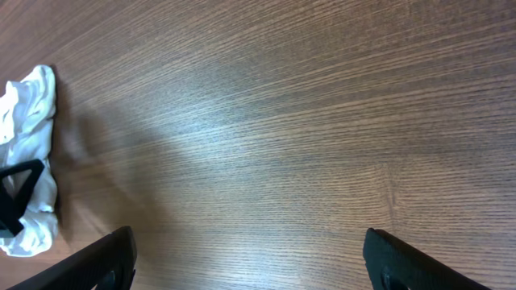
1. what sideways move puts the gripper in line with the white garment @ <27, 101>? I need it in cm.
28.3 cm to the left
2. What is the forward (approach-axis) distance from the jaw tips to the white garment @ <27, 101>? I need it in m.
0.239 m
